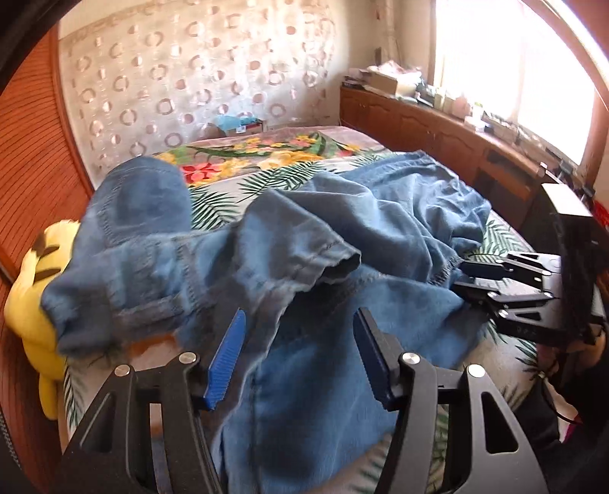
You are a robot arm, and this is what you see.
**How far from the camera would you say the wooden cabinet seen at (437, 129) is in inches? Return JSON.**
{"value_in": 43.3}

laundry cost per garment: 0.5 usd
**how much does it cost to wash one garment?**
it costs 0.5 usd per garment.

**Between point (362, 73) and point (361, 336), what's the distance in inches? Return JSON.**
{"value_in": 83.4}

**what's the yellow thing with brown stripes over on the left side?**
it looks like a stuffed plush toy.

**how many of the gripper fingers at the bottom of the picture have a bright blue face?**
just one of them does, the one on the left.

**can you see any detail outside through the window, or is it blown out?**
it's blown out to almost pure white, so you can't make out anything outside.

